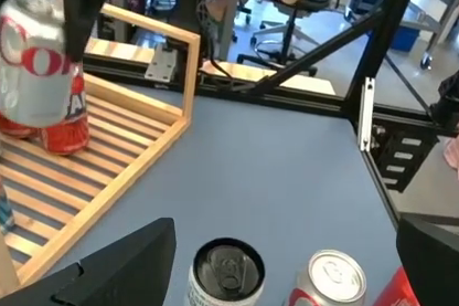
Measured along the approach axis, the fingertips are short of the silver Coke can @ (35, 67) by 0.250 m.
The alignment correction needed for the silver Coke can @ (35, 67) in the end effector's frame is 0.218 m left and 0.032 m up.
